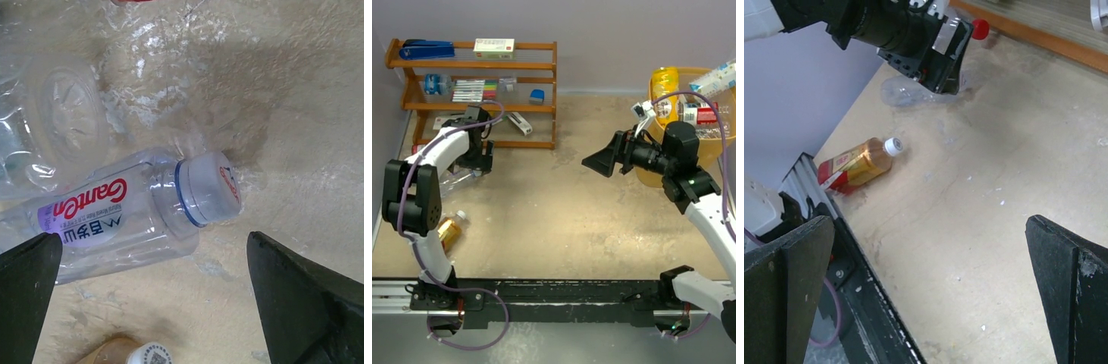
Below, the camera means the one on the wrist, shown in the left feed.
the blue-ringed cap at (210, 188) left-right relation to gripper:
right
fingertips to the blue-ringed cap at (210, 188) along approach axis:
7 mm
